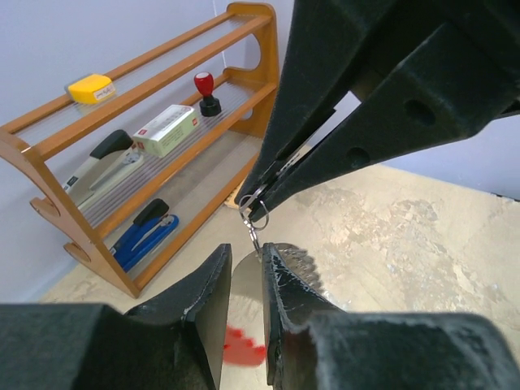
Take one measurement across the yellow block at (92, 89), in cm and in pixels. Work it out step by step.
True size ≈ 5.6 cm
Edges: (73, 99), (111, 80)
Apparent size = √((111 − 73)² + (99 − 80)²) = 42 px
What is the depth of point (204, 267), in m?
0.111
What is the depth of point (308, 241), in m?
0.569
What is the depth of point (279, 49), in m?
0.703
